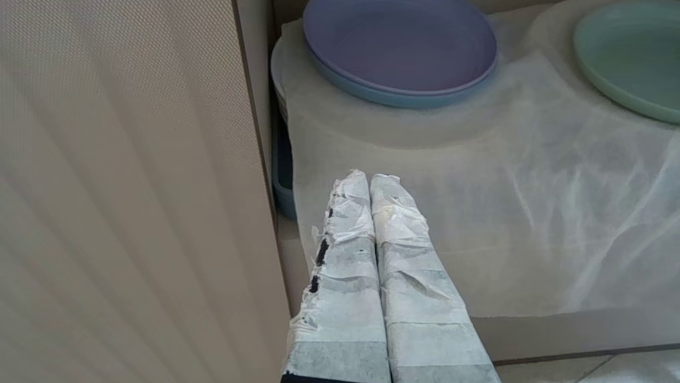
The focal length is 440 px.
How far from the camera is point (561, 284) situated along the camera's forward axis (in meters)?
0.436

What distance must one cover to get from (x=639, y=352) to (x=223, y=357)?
2.281 ft

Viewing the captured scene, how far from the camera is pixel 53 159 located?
25.8cm

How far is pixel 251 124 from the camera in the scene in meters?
0.249

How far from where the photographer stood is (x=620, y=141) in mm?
382

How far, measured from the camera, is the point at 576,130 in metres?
0.391

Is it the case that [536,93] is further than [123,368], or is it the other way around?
[123,368]

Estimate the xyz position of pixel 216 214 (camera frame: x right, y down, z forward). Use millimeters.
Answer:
(-88, 16, 307)

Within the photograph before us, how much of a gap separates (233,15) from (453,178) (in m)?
0.221

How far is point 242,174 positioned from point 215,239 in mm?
77

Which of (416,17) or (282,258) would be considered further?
(416,17)

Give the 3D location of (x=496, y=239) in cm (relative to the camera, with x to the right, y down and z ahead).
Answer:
(14.0, 4.3, 38.7)

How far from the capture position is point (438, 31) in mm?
474

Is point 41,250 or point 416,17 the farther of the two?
point 416,17

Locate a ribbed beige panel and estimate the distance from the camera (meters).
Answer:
(71, 169), 0.265 meters

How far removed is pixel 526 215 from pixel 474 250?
5.4cm

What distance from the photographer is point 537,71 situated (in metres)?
0.443

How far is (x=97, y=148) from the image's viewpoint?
0.831ft
